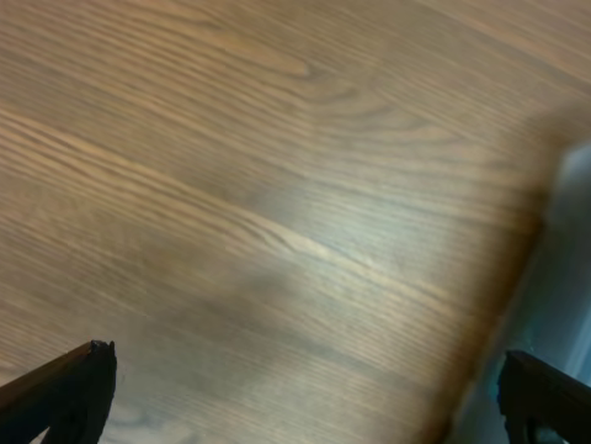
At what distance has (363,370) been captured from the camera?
0.992 ft

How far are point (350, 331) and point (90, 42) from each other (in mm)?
291

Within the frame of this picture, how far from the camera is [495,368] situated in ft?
0.947

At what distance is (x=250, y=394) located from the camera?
294 millimetres

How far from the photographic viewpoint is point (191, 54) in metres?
0.306

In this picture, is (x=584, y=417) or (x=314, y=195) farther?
(x=314, y=195)

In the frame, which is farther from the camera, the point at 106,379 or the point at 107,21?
the point at 107,21

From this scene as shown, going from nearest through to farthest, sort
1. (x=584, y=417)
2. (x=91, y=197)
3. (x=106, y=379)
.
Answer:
(x=584, y=417) → (x=106, y=379) → (x=91, y=197)

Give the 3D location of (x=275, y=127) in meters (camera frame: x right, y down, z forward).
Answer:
(-0.015, -0.072, 0.308)

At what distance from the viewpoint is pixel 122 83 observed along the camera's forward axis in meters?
0.300

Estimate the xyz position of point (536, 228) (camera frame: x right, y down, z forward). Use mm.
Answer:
(198, 6, 322)

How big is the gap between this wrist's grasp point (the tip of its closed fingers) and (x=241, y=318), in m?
0.209

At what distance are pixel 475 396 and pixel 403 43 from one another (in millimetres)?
281

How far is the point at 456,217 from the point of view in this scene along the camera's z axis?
0.316 meters

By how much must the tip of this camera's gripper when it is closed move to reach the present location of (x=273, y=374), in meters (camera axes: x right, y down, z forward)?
(-0.017, 0.079, 0.201)

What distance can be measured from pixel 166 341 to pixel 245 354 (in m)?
0.058

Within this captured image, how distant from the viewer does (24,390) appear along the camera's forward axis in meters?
0.069

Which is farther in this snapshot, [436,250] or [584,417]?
[436,250]

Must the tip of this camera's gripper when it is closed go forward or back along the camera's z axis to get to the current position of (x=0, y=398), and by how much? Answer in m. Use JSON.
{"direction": "back", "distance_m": 0.029}

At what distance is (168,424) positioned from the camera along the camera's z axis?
287mm

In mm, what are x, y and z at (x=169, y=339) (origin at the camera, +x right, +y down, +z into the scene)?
(-91, 85, 291)

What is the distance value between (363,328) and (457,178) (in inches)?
5.56

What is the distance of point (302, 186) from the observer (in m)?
0.307

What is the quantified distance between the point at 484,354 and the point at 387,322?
0.274 ft

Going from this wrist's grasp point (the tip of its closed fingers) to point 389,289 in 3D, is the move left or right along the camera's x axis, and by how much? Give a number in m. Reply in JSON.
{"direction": "right", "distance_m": 0.072}

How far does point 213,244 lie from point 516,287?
0.795ft

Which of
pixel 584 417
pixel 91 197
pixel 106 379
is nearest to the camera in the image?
pixel 584 417
